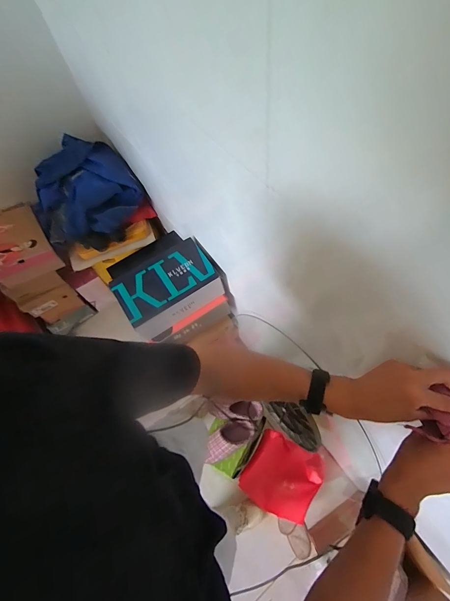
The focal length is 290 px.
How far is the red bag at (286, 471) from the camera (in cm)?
128.6
